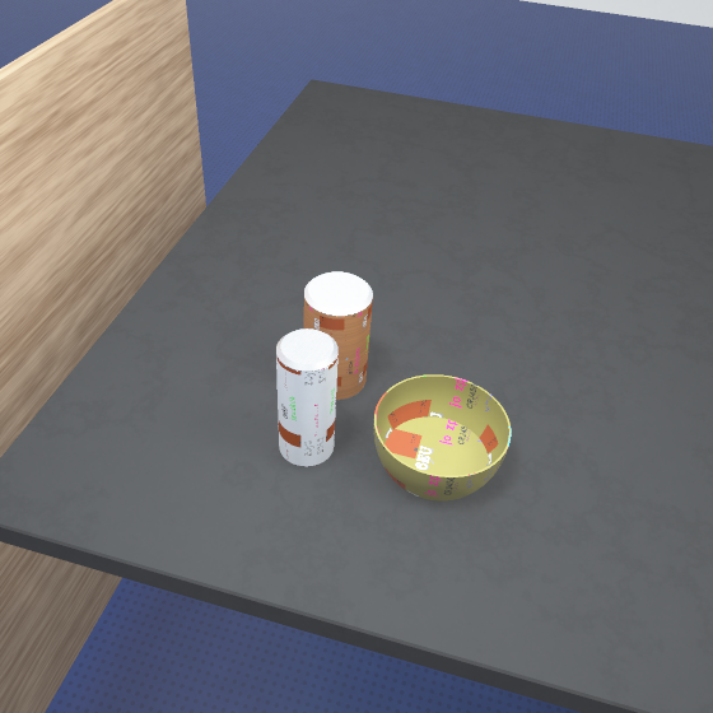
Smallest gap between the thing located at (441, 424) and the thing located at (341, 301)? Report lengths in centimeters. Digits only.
5

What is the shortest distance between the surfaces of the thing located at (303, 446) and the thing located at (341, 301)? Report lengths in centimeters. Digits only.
4

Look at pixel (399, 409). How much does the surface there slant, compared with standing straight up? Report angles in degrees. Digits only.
17

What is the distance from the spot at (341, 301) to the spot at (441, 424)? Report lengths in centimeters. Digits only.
16

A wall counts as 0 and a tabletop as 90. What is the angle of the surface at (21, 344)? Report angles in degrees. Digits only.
0

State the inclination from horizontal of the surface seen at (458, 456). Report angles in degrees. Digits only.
0

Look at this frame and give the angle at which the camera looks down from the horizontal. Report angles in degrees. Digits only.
43

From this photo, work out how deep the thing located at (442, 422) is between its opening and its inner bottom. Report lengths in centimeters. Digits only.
5

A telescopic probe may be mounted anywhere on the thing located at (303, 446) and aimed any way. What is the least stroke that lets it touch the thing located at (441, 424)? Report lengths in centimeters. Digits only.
4

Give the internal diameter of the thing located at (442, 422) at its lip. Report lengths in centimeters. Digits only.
12

